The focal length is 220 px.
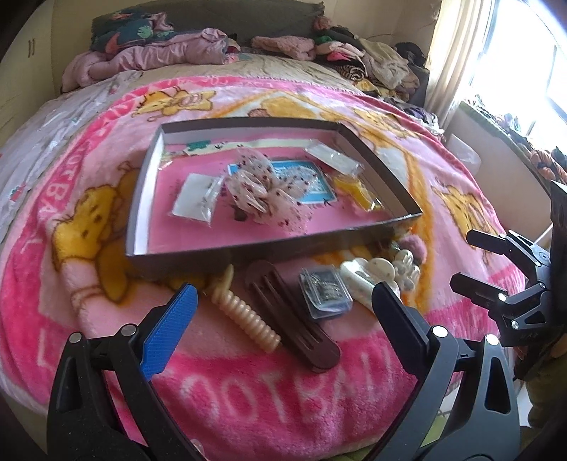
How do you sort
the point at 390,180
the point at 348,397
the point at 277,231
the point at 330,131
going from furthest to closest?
the point at 330,131 > the point at 390,180 > the point at 277,231 > the point at 348,397

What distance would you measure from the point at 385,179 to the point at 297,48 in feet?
5.002

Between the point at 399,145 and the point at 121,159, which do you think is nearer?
the point at 121,159

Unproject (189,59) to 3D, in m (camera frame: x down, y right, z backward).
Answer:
(-0.929, -0.522, -0.863)

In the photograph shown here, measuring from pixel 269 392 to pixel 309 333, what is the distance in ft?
0.189

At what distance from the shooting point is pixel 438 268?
8.90 inches

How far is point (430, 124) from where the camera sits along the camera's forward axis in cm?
112.3

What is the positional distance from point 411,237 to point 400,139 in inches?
15.71

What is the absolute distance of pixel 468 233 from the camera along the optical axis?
0.606ft

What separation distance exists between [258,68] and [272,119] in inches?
32.68

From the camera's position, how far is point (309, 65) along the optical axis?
3.636ft

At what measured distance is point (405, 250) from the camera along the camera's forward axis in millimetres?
202

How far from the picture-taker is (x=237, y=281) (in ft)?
0.581

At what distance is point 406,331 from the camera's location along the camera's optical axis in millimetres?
71

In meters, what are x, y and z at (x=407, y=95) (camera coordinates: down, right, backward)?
(-1.114, 1.054, -1.387)

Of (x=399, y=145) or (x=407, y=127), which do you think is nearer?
(x=399, y=145)

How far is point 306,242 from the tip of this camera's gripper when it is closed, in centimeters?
5.5

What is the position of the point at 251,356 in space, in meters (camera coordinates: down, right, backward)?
(0.101, -0.025, -0.147)

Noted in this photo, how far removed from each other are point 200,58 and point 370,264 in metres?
1.255

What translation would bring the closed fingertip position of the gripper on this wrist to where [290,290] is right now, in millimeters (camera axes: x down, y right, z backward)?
(19, 7, -49)

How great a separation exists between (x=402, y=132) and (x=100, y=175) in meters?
0.702

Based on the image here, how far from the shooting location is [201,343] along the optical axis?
0.144 meters

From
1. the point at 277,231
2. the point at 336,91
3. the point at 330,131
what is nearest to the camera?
the point at 277,231

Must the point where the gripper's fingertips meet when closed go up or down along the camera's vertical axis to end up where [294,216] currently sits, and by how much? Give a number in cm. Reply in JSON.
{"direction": "up", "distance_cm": 4.4}

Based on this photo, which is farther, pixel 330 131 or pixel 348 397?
pixel 330 131

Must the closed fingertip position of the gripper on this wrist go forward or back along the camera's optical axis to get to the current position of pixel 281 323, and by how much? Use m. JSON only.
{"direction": "forward", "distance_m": 0.030}

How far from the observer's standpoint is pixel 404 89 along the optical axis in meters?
1.342
